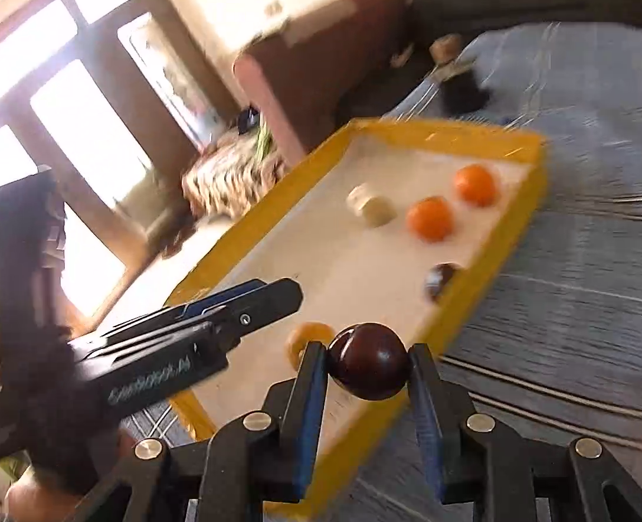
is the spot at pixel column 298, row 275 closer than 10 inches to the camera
no
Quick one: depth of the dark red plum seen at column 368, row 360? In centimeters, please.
10.8 centimeters
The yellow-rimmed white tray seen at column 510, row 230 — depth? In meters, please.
0.212 meters
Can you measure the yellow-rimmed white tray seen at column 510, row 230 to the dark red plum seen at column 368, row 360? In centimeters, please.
15.8 centimeters
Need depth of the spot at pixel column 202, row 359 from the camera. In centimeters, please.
12.3 centimeters
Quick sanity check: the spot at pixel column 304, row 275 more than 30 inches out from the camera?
no
